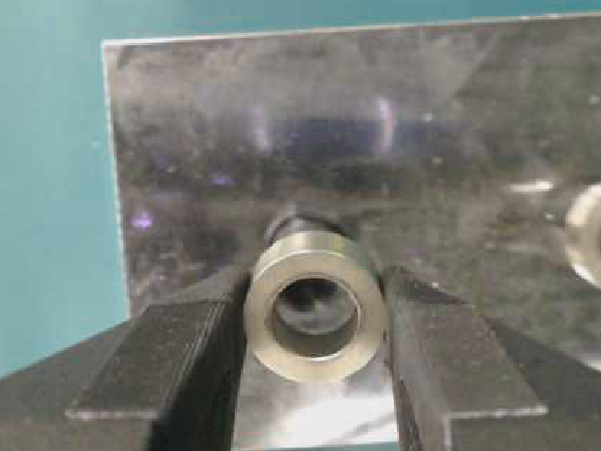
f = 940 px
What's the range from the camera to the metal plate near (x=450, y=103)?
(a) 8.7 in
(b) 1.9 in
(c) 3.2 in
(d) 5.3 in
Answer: (a) 8.7 in
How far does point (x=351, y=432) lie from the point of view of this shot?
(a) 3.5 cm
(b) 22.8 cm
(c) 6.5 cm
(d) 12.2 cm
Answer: (b) 22.8 cm
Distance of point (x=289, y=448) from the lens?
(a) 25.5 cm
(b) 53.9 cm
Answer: (a) 25.5 cm
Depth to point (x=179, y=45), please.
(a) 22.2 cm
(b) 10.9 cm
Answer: (a) 22.2 cm
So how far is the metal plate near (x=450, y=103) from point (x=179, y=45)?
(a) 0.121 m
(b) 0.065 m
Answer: (b) 0.065 m
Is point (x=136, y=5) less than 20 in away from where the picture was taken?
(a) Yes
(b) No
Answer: (a) Yes
